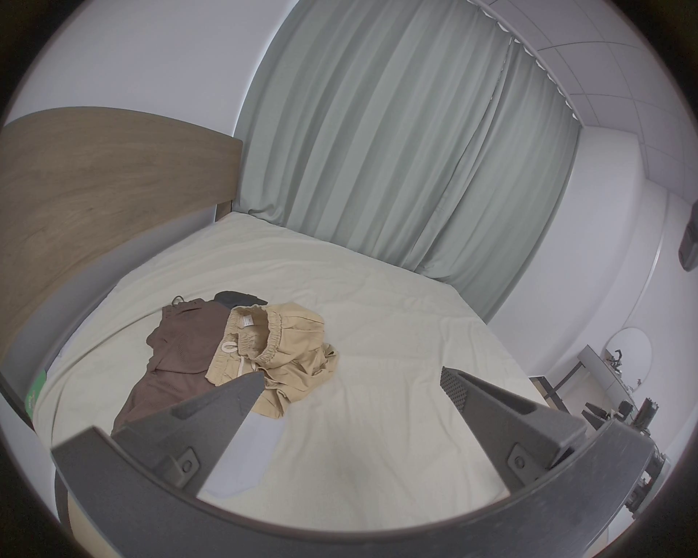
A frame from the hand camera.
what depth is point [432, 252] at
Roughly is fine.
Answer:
152 cm
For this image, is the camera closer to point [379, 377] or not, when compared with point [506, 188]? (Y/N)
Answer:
Y
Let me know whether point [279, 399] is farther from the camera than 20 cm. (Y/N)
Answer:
Y
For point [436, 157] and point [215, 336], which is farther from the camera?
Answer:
point [436, 157]
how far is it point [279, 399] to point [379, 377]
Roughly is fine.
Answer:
30 cm
